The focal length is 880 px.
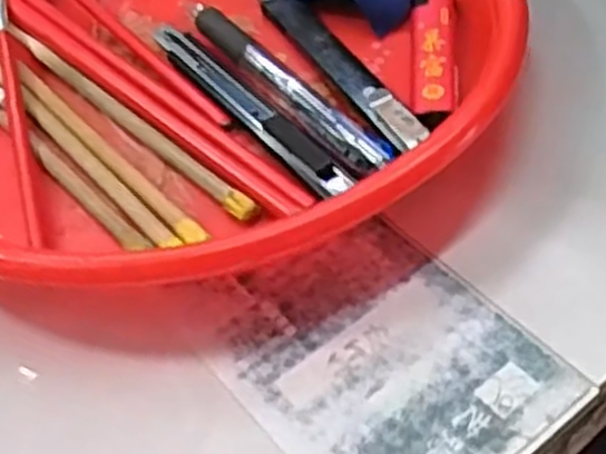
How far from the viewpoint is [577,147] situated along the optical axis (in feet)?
1.056

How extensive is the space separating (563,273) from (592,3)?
0.510ft

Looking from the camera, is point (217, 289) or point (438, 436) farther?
point (217, 289)

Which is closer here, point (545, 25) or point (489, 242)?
point (489, 242)

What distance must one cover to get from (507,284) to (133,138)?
6.12 inches

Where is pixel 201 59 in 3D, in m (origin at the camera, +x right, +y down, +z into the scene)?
(-0.041, -0.068, 0.361)

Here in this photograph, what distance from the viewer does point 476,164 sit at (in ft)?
1.055

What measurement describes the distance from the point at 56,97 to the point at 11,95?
0.017 metres

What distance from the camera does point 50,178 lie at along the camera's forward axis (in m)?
0.334

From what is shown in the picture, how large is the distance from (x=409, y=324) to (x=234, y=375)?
57 mm

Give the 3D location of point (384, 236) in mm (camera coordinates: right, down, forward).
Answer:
(28, 3, 303)

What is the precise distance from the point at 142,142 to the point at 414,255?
0.118 meters

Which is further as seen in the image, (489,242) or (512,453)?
(489,242)

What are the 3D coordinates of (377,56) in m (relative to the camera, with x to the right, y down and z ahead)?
(0.031, -0.071, 0.365)

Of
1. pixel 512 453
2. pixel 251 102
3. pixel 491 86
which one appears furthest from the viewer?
pixel 251 102

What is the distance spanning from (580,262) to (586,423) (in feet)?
0.185

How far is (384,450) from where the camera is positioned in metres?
0.249

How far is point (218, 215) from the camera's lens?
0.312 meters

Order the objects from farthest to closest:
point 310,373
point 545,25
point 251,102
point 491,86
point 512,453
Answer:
point 545,25 → point 251,102 → point 491,86 → point 310,373 → point 512,453

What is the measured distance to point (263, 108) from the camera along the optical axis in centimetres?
33.5

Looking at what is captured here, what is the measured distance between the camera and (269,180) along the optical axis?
1.040 ft

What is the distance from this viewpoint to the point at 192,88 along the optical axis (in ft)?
1.159

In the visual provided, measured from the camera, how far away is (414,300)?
283 mm
